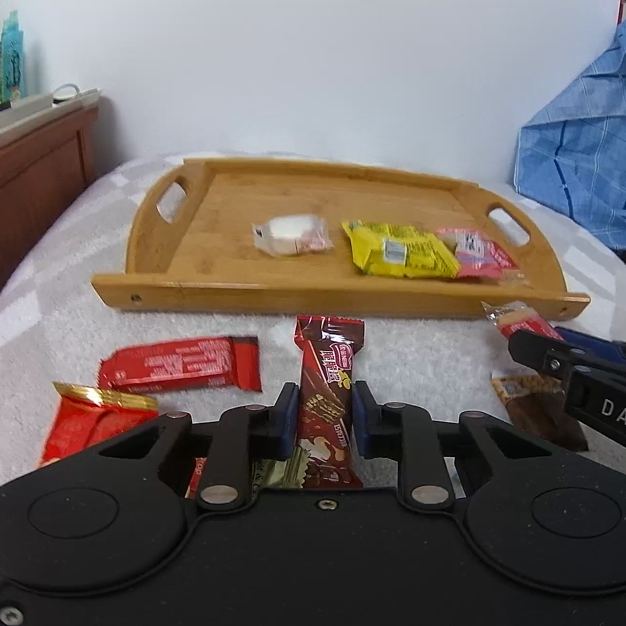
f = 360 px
1. I'm trying to figure out if the white snack at (293, 234) or the brown pack at (541, 410) is closer to the camera. Which?
brown pack
2. Determine the distance from the pink pack at (483, 251) to the wooden tray at (280, 292). I need it in cm. Roughly is fine. Leave out the unit.
17
3. Check which of the yellow pack at (401, 251) and the wooden tray at (280, 292) is farther from the camera.
yellow pack
4. When you look at this picture and think about how far things are from the camera, which would you say is nearer, the pink pack at (483, 251) or the dark red wafer bar at (326, 385)?
dark red wafer bar
